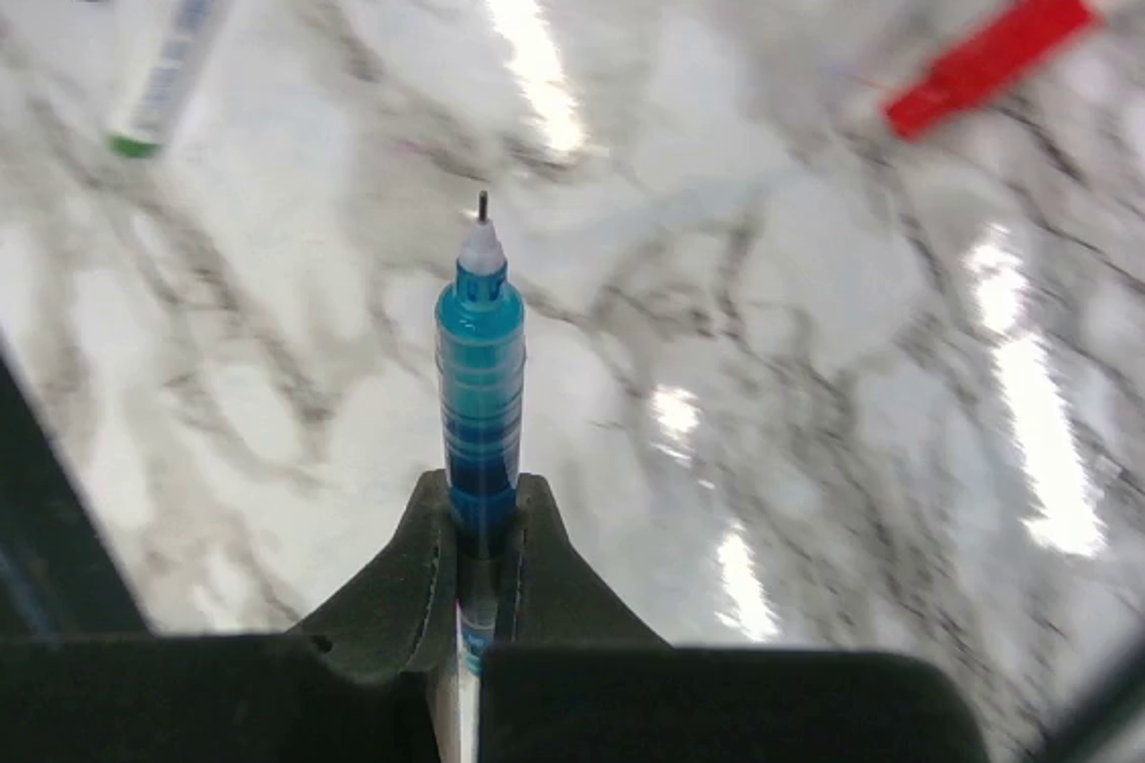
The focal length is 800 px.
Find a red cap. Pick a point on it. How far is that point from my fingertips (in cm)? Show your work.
Where the fingertips would meet: at (492, 493), depth ≈ 14.9 cm
Red cap: at (1050, 13), depth ≈ 13.0 cm
Ahead = object depth - fingertip depth = 13.0 - 14.9 = -1.9 cm
Right of the fingertips ≈ 9.3 cm
Down from the fingertips ≈ -8.1 cm
Straight-line distance = sqrt(ahead^2 + right^2 + down^2) = sqrt((-1.9)^2 + 9.3^2 + (-8.1)^2) = 12.5 cm
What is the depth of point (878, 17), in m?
0.149
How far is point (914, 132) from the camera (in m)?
0.146
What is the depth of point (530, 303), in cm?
19.4
